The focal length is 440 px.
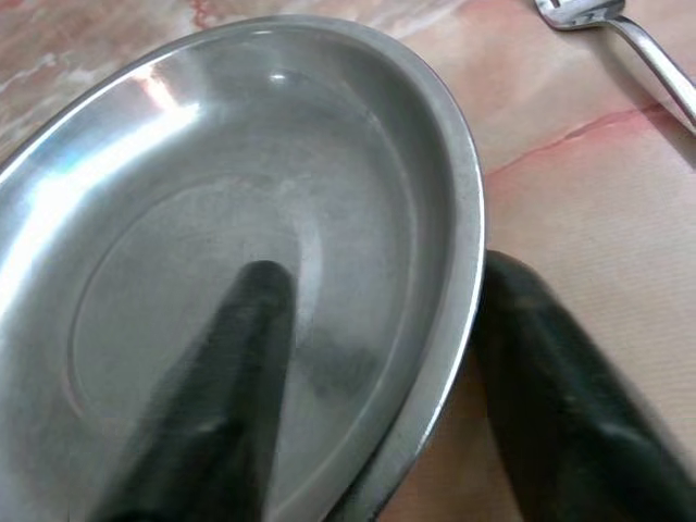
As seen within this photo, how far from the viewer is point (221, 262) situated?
140mm

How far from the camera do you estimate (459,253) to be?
0.08 meters

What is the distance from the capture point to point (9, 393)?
0.14m

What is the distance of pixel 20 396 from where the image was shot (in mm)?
139

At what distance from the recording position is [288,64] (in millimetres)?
153

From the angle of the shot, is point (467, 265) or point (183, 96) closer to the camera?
point (467, 265)

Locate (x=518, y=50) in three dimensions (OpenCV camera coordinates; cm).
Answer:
(5.8, -7.4, 15.2)

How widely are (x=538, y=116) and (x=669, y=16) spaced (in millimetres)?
52

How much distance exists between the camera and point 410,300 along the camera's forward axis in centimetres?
9.8

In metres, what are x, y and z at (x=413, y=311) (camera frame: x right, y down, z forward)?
(0.013, 0.011, 0.095)

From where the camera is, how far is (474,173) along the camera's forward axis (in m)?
0.09

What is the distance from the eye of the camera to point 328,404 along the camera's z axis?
9.7 cm

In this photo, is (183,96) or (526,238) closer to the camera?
(526,238)

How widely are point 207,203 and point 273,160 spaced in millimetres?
29

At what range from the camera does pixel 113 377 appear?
0.13 meters

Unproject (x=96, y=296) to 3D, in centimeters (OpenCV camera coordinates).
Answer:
(-9.1, 1.3, 15.7)

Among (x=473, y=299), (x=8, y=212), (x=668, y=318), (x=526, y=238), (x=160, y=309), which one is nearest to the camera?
(x=473, y=299)

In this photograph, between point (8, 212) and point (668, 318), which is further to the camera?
point (8, 212)

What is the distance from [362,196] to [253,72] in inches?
2.84

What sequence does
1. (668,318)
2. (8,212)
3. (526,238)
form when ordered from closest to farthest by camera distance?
(668,318), (526,238), (8,212)

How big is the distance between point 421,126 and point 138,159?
0.12m

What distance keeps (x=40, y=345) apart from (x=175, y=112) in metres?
0.10
